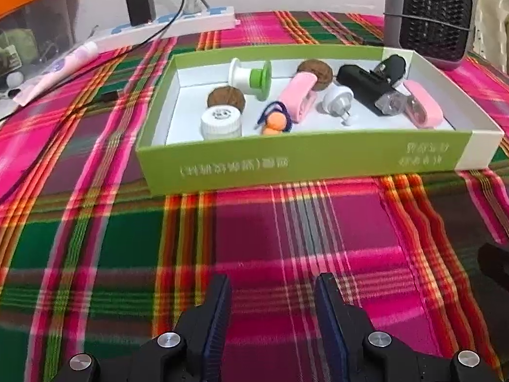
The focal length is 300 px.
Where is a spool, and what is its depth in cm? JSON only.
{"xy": [252, 81], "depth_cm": 22.5}
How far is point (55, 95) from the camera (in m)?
0.285
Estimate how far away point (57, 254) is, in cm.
14.3
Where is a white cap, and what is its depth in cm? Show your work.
Position in the image: (222, 121)
Opposite edges: (201, 122), (241, 121)
Apparent size = sqrt((241 - 201)^2 + (122 - 121)^2) = 40 px
Real size: about 2.6 cm
Depth = focal length * real size / apparent size = 300 * 2.6 / 40 = 19.5 cm
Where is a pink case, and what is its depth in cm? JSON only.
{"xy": [298, 97], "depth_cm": 20.3}
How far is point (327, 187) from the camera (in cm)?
17.4
